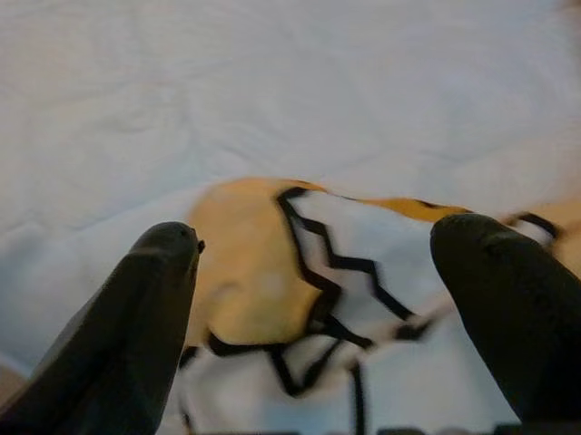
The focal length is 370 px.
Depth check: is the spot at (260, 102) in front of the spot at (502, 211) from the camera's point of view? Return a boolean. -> False
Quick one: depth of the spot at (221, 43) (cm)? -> 28.8
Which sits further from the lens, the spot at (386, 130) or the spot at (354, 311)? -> spot at (386, 130)
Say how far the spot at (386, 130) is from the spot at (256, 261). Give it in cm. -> 13.5
